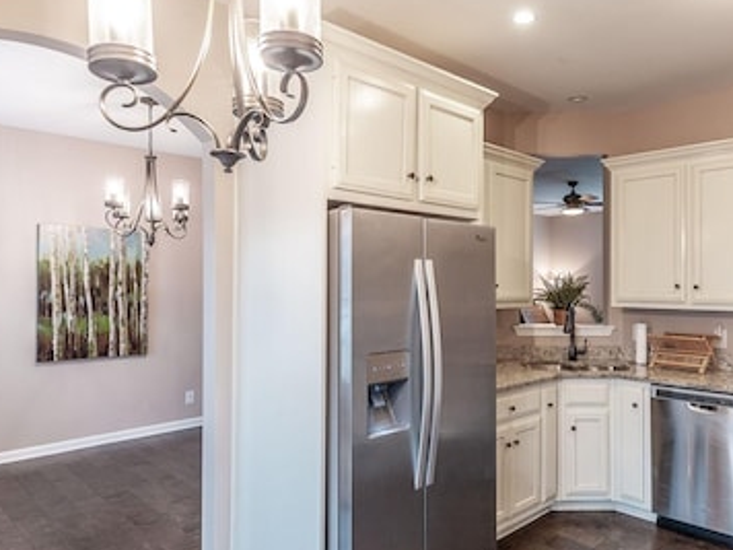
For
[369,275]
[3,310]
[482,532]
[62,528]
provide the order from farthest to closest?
[3,310], [62,528], [482,532], [369,275]

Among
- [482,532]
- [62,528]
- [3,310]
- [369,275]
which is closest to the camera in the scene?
[369,275]

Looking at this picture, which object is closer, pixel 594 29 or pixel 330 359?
pixel 330 359

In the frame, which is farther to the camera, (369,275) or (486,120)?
(486,120)

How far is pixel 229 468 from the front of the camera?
2.81m

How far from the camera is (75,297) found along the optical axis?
5.55 meters

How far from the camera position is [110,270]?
18.8 ft

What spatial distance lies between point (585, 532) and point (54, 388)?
4726 millimetres

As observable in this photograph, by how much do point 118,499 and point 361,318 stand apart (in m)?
2.98

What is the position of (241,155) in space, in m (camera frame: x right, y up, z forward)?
(-0.32, 0.32, 1.56)

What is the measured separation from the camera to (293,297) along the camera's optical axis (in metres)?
2.44

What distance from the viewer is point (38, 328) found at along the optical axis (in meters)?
5.37

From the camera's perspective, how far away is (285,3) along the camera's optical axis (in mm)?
1306

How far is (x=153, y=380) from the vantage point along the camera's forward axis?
6.02 meters

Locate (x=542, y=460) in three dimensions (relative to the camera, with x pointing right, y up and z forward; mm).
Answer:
(1115, -1161, 3371)

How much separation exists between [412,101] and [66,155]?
4.13 m

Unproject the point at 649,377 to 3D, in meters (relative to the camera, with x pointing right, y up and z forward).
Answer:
(1.78, -0.65, 3.30)

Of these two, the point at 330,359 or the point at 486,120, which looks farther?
the point at 486,120

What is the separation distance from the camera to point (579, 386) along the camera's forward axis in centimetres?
347

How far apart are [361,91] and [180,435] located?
4.65 metres

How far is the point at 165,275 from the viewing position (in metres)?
6.12

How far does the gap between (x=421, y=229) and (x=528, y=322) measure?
2525 mm

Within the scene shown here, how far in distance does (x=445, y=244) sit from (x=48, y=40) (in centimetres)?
176
